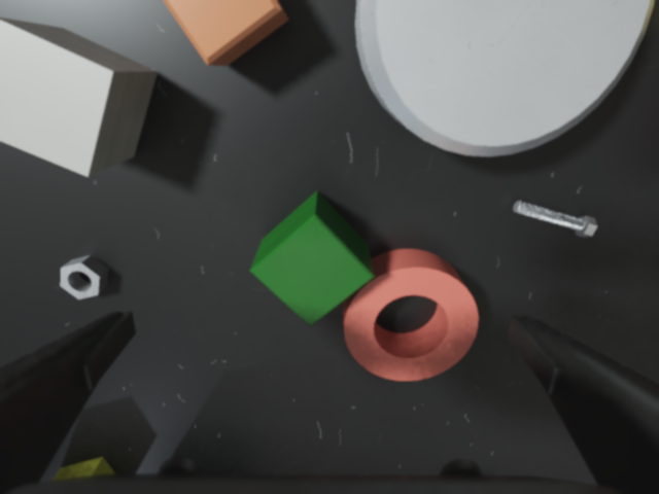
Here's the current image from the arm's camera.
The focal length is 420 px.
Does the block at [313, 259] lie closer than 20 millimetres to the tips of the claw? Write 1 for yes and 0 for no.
0
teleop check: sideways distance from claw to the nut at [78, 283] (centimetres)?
11.0 centimetres left, roughly.
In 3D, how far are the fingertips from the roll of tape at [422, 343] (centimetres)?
About 9.0 centimetres from the roll of tape at [422, 343].
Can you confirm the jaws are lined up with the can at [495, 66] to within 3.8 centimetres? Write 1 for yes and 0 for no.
0
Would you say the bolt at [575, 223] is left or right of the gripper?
Right for the bolt at [575, 223].
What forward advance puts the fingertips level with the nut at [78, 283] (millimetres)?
68 millimetres from the fingertips.
